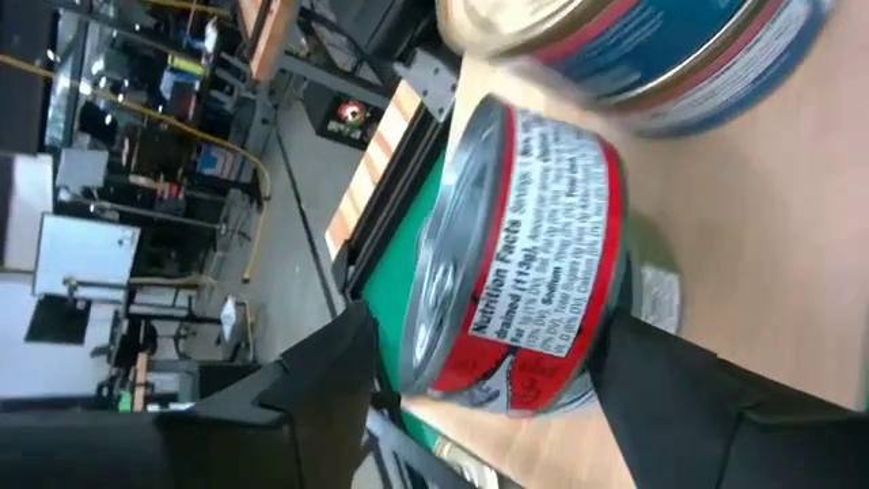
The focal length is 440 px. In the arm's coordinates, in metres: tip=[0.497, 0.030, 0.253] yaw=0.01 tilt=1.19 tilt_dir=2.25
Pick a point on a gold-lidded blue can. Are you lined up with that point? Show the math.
Gold-lidded blue can: at (638, 55)
Spot straight below the gripper: (479, 325)
Gap right in the picture ≈ 0.046 m
Gap up in the picture ≈ 0.064 m
Picture right, in the arm's axes = (cos(yaw), sin(yaw)) = (cos(0.01), sin(0.01)) = (1.000, 0.010)
Picture up, in the arm's axes = (-sin(yaw), cos(yaw)) = (-0.010, 1.000)
Move = gap right × picture right + gap up × picture up = 0.046 × (1.000, 0.010) + 0.064 × (-0.010, 1.000) = (0.045, 0.064) m
Target = tip + move = (0.497, 0.030) + (0.045, 0.064) = (0.542, 0.094) m
Length of the move = √(0.045² + 0.064²) = 0.078 m
Lined up (within 0.02 m)? 0.078 ≥ 0.02, so no
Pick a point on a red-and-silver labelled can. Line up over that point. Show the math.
Red-and-silver labelled can: at (528, 272)
Spot straight below the gripper: (479, 325)
Gap right in the picture ≈ 0.024 m
Gap up in the picture ≈ 0.004 m
Picture right, in the arm's axes = (cos(yaw), sin(yaw)) = (cos(0.01), sin(0.01)) = (1.000, 0.010)
Picture up, in the arm's axes = (-sin(yaw), cos(yaw)) = (-0.010, 1.000)
Move = gap right × picture right + gap up × picture up = 0.024 × (1.000, 0.010) + 0.004 × (-0.010, 1.000) = (0.024, 0.004) m
Target = tip + move = (0.497, 0.030) + (0.024, 0.004) = (0.521, 0.034) m
Length of the move = √(0.024² + 0.004²) = 0.024 m
Lined up before moving (within 0.02 m)? 0.024 ≥ 0.02, so no
